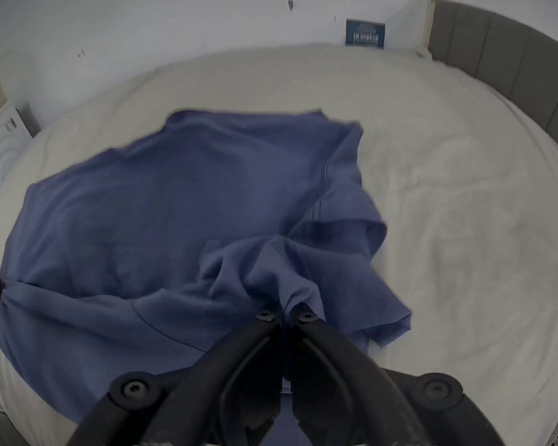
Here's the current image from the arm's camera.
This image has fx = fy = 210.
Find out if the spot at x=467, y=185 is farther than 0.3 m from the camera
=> no
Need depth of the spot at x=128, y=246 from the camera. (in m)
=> 0.160
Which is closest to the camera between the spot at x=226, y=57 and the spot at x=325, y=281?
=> spot at x=325, y=281
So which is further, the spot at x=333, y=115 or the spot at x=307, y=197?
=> spot at x=333, y=115
